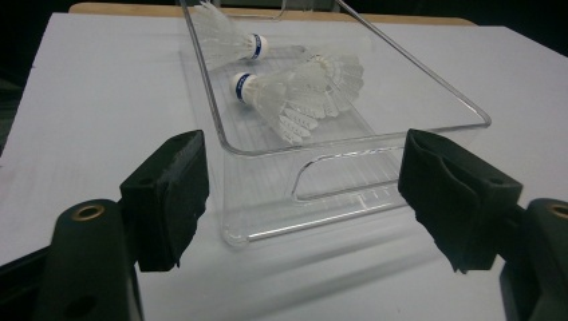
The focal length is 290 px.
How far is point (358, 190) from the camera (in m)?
0.218
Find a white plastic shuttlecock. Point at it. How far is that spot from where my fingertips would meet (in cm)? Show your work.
Where the fingertips would meet: pixel (309, 165), depth: about 11.2 cm
White plastic shuttlecock: pixel (295, 96), depth: about 25.5 cm
Ahead = object depth - fingertip depth = 25.5 - 11.2 = 14.3 cm
Right of the fingertips: about 0.0 cm
Down from the fingertips: about -5.8 cm
Straight-line distance = sqrt(ahead^2 + right^2 + down^2) = sqrt(14.3^2 + 0.0^2 + (-5.8)^2) = 15.4 cm
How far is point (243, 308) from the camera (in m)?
0.148
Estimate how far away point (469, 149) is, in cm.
28.1
